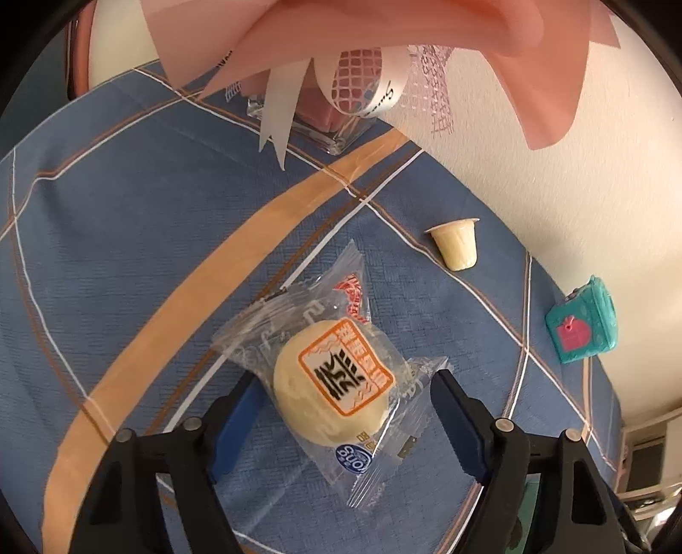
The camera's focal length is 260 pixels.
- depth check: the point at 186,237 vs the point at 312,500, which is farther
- the point at 186,237
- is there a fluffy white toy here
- no
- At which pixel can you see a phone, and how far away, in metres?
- I can't spot any phone.
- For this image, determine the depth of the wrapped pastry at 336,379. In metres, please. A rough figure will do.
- 0.09 meters
